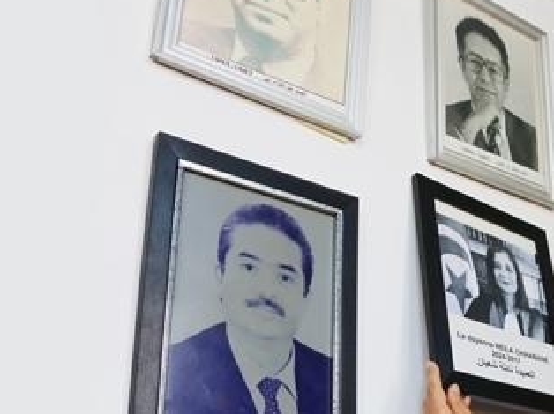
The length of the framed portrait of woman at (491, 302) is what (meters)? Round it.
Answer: 0.37m.
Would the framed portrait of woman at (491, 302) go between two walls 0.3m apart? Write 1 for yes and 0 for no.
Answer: 1
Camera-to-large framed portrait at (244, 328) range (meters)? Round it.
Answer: 0.97m.
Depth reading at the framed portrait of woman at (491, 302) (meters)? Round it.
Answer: 1.20m.
